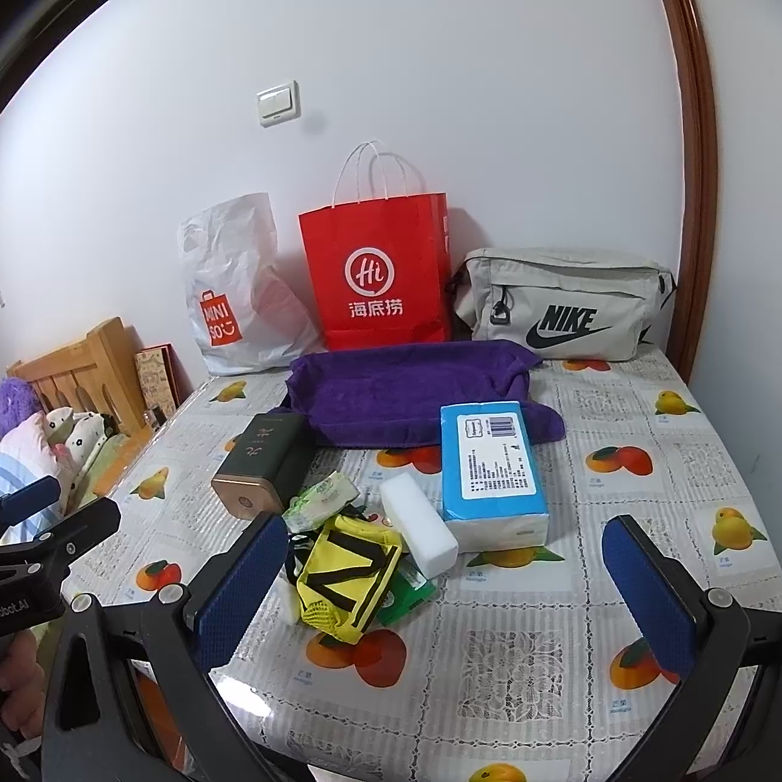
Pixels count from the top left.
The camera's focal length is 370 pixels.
Check whether the width of the white foam block at (429, 539) is under 5 centimetres.
Answer: Yes
Can I get the width of the blue tissue pack (cm)? Roughly is fine. Tell me briefly.
Answer: 9 centimetres or so.
i need the depth for the white foam block at (429, 539)
Use cm. Roughly is fine. Tell me briefly.
Answer: The white foam block at (429, 539) sits about 27 centimetres away.
Quick one: depth of the blue tissue pack (cm)? Roughly is fine. Tell me briefly.
Answer: Close to 30 centimetres.
what's the real distance the grey Nike bag at (556, 302) to the white foam block at (429, 539)
Use cm. Roughly is fine. Tell me briefly.
Answer: About 43 centimetres, straight-line.
Camera distance of the grey Nike bag (cm)? Roughly is fine. Tell me briefly.
Answer: 55 centimetres or so.
